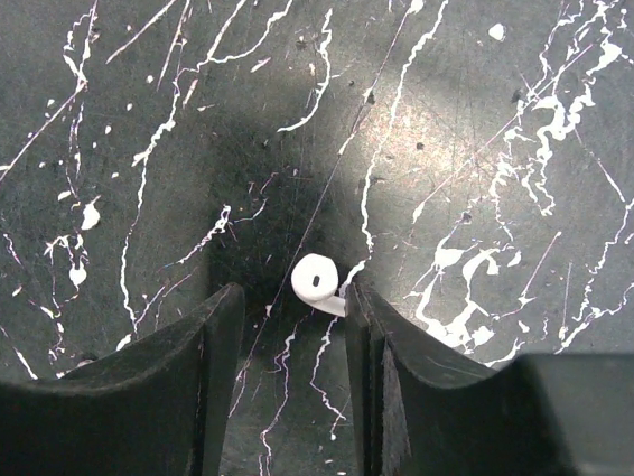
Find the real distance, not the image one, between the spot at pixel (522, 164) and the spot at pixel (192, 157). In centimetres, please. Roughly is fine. Approximately 11 centimetres
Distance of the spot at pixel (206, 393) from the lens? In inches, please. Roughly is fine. Approximately 4 inches
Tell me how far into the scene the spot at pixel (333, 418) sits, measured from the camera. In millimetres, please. Approximately 171 millimetres
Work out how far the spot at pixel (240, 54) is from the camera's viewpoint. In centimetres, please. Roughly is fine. Approximately 14 centimetres
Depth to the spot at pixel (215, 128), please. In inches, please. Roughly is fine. Approximately 6 inches
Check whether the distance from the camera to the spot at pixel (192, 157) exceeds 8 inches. Nope
